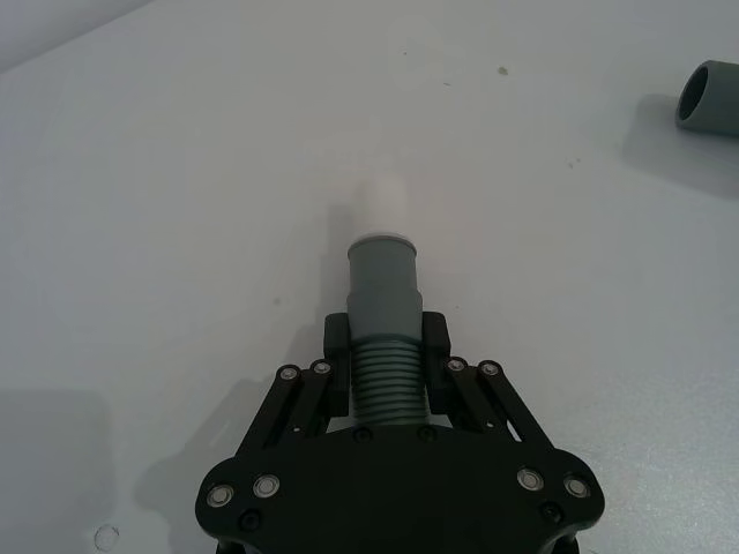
closer to viewer the spot at pixel column 61, row 284 vs the spot at pixel column 487, row 65: the spot at pixel column 61, row 284
the spot at pixel column 129, row 374 depth value: 173 millimeters
the spot at pixel column 283, row 102 or the spot at pixel column 730, row 294 in front: the spot at pixel column 730, row 294
